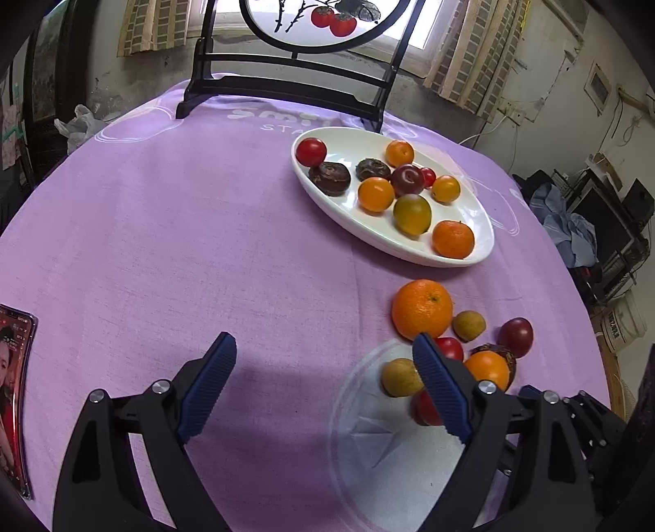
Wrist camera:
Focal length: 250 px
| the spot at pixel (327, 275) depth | 19.2 centimeters |
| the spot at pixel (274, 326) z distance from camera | 15.7 centimeters |
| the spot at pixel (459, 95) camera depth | 65.3 centimeters |
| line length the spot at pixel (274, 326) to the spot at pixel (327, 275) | 5.8 centimeters |
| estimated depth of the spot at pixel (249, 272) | 17.6 centimeters |
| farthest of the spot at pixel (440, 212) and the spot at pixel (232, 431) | The spot at pixel (440, 212) |
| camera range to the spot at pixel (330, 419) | 12.9 centimeters |
